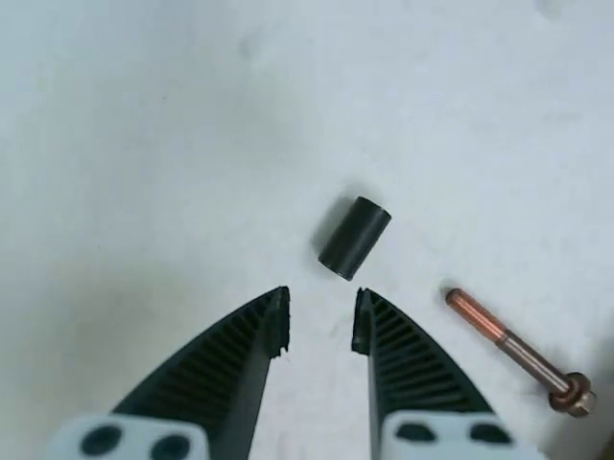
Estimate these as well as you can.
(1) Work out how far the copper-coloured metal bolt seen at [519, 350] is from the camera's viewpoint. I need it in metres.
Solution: about 0.190 m
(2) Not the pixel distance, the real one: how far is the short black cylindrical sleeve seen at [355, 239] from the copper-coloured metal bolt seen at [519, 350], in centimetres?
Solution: about 8.7 cm
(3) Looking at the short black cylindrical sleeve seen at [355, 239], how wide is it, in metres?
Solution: about 0.018 m
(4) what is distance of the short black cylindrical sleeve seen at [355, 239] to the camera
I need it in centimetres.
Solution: about 18.7 cm
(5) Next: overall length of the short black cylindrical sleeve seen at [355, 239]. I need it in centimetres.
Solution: about 3.4 cm
